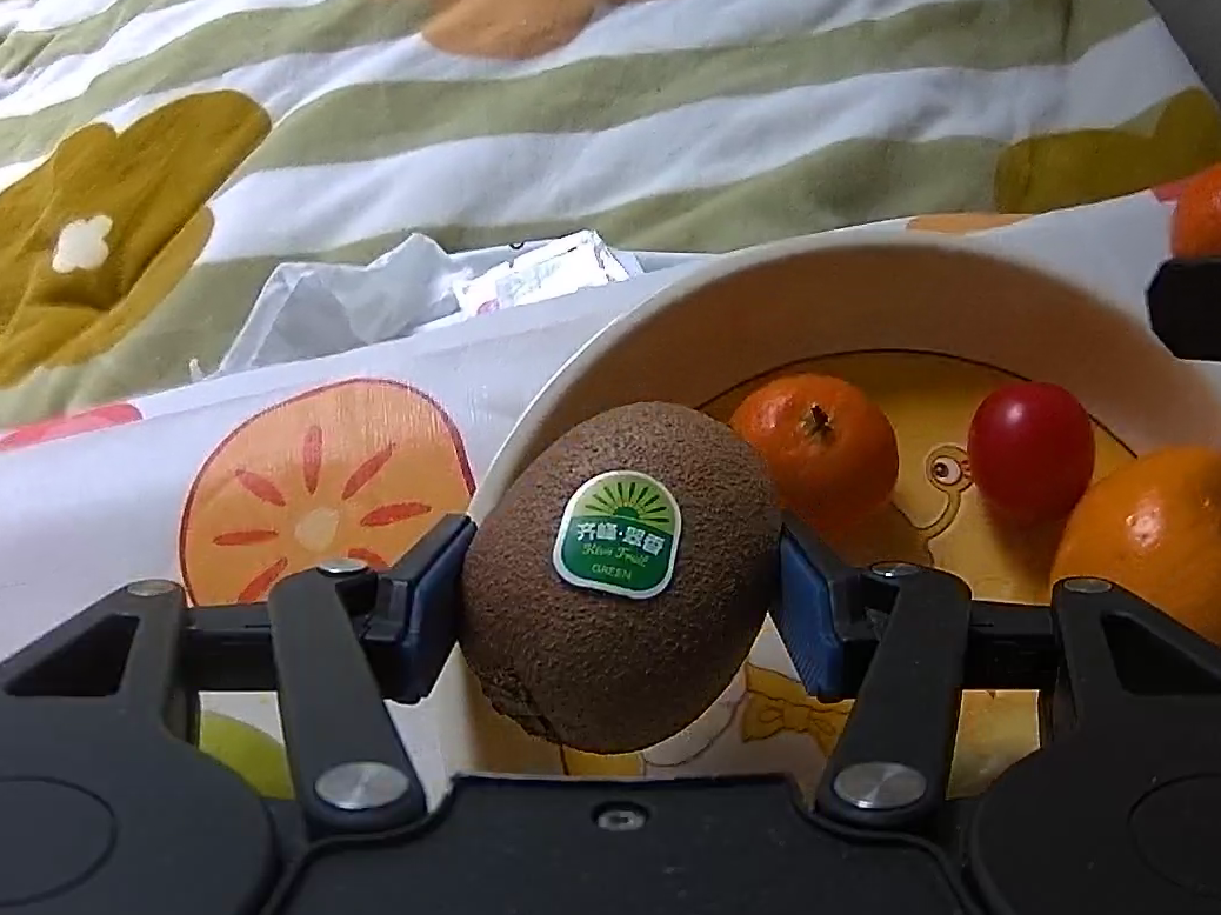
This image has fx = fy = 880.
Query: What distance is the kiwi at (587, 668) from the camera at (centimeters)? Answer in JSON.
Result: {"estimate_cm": 11.6}
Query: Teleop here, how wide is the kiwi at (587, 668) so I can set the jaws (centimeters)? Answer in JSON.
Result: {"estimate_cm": 4.4}
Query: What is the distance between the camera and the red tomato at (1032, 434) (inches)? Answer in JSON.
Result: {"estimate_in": 7.2}
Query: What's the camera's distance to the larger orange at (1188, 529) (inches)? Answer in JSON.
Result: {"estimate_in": 5.6}
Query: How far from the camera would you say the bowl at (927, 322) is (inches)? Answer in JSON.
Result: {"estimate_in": 8.5}
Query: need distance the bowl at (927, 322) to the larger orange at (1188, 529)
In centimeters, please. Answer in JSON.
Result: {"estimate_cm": 9.0}
